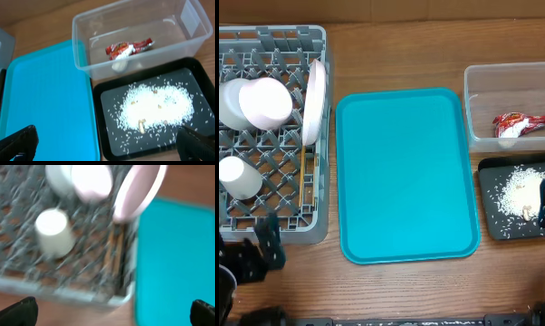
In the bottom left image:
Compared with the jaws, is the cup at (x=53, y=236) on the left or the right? left
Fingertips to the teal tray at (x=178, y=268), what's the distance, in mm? 403 mm
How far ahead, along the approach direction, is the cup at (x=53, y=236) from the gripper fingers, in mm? 209 mm
